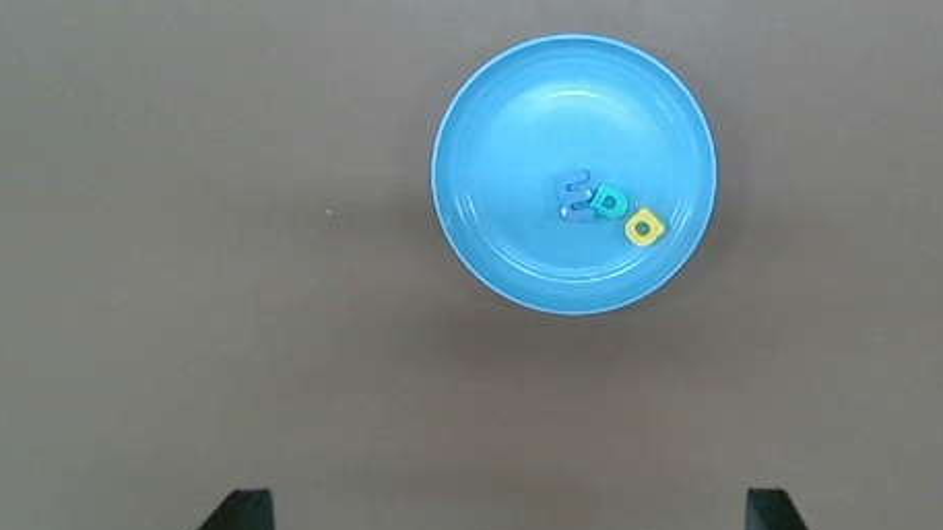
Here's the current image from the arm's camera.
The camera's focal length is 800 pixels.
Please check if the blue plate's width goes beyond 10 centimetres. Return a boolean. true
